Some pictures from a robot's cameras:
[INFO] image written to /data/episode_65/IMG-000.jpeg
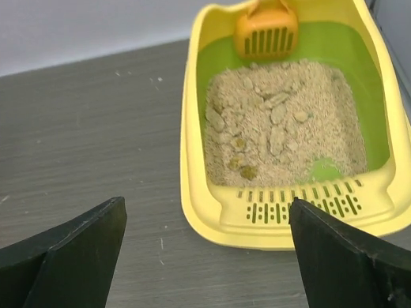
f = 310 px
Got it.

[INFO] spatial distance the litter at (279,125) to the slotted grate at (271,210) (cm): 18
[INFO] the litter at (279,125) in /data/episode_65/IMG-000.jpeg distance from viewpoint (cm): 48
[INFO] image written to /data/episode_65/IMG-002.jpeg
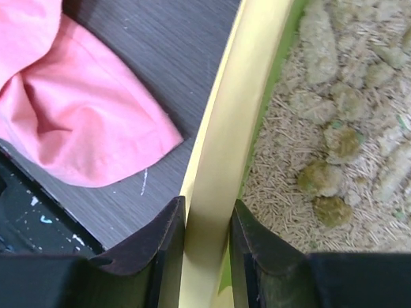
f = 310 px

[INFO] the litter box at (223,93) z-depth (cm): 10
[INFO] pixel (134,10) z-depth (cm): 25
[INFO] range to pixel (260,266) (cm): 6
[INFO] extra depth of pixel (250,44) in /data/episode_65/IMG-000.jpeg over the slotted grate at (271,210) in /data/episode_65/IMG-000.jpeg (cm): 15
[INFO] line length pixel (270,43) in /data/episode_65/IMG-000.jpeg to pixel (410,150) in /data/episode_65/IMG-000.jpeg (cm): 26
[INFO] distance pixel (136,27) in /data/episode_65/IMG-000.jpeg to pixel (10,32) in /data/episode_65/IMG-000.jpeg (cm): 26
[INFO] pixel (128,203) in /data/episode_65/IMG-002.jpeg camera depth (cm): 26
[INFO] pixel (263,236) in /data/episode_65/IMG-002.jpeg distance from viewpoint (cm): 9
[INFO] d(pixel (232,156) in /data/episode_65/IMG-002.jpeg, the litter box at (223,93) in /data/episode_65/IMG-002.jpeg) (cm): 2
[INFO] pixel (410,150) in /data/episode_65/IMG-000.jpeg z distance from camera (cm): 33
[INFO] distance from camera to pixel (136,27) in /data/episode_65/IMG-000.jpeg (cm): 67
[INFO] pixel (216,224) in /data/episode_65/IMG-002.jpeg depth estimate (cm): 12
